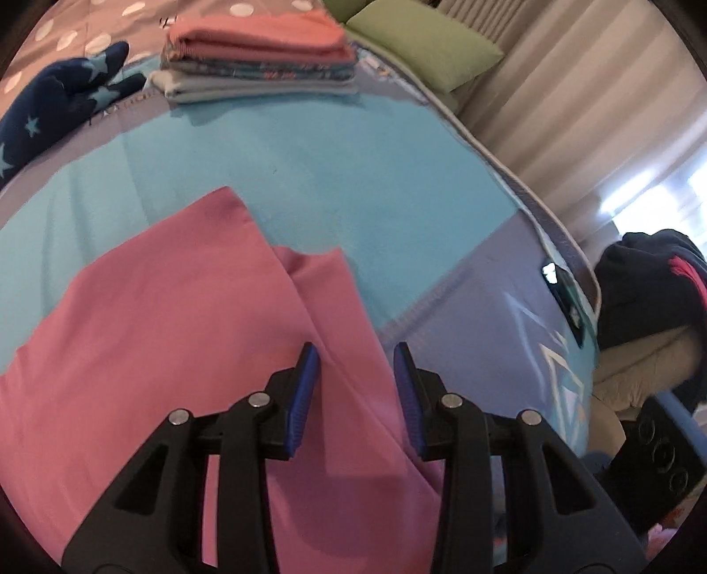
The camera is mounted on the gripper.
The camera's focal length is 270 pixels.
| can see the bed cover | Y |
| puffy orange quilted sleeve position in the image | not found |
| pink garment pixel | (185, 336) |
